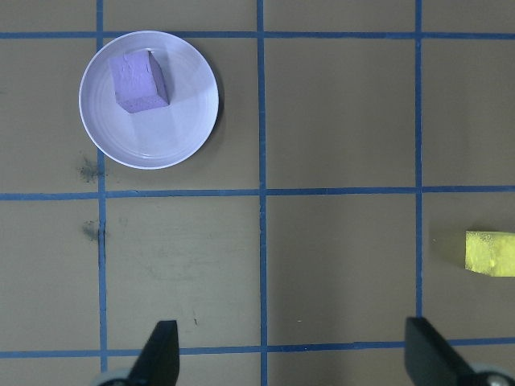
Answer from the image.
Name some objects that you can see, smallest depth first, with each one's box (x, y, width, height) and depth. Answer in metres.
purple cube: [109, 50, 60, 63]; 0.496 m
yellow block: [465, 231, 50, 46]; 0.516 m
white plate: [79, 31, 140, 138]; 0.555 m

